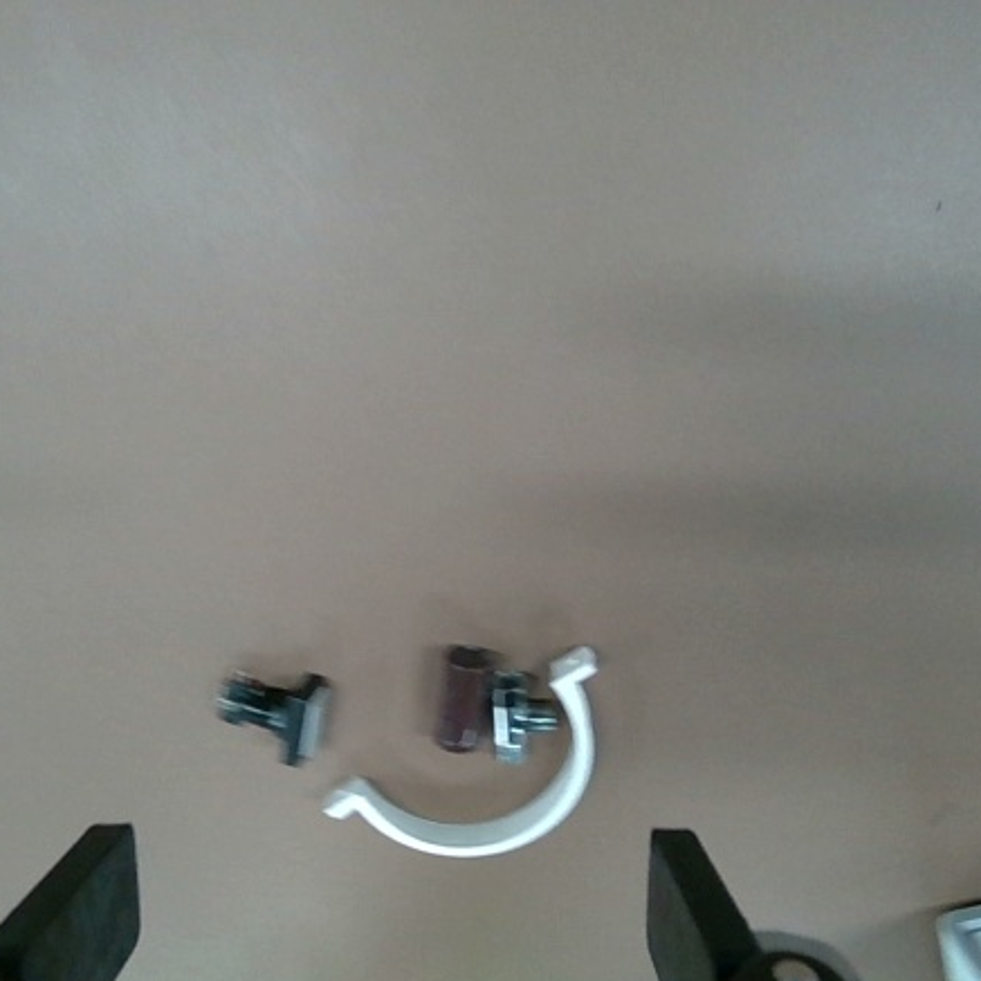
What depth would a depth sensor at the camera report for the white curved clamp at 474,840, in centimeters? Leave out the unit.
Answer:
57.1
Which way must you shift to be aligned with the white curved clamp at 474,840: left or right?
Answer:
right
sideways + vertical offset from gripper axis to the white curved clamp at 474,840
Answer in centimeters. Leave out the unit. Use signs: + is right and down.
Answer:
[2.8, 16.5]
